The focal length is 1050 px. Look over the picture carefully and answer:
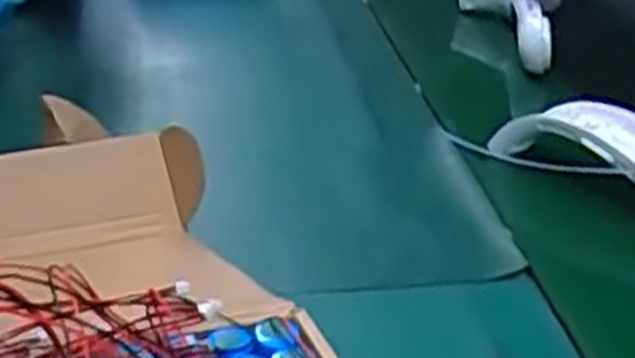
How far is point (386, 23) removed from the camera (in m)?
1.069

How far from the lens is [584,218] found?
0.656m

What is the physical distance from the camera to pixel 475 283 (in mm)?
578

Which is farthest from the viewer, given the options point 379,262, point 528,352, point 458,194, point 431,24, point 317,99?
point 431,24

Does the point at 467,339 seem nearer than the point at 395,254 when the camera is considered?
Yes

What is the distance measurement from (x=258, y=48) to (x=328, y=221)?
29.2 centimetres

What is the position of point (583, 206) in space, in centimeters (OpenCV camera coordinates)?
(16.5, 1.7, 65.7)

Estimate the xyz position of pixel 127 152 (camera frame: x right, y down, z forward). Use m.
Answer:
(-0.109, -0.015, 0.605)

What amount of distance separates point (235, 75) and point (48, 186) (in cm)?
29.5

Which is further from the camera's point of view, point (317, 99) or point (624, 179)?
point (317, 99)

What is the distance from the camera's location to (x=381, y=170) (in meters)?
0.734

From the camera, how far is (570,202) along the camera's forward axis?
661 mm

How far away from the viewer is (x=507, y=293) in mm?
567

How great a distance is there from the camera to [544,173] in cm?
69.1

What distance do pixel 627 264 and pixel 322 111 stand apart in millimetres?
260

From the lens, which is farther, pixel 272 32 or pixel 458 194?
pixel 272 32

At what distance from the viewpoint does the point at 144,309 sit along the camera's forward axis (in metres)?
0.340

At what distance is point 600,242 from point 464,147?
0.131 metres

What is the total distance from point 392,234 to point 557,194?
0.110m

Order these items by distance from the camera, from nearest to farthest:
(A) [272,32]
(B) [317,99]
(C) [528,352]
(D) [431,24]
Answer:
(C) [528,352] < (B) [317,99] < (A) [272,32] < (D) [431,24]

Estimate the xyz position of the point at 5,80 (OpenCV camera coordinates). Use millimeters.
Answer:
(-235, -74, 789)

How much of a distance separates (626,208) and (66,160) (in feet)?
1.110

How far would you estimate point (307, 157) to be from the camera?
744mm
